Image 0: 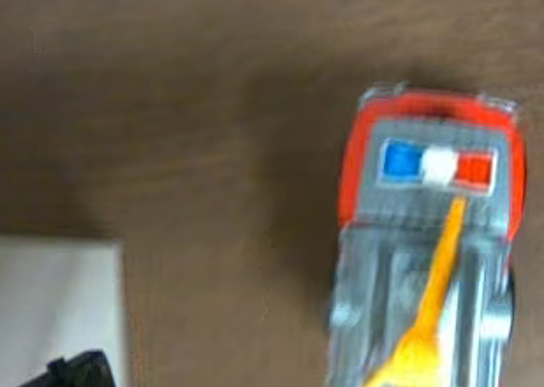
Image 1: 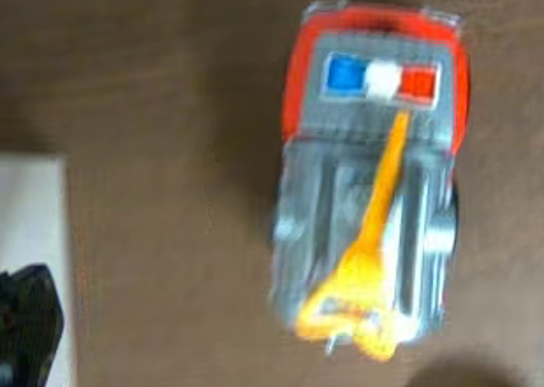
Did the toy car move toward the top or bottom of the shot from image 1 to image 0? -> bottom
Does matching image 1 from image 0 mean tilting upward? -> no
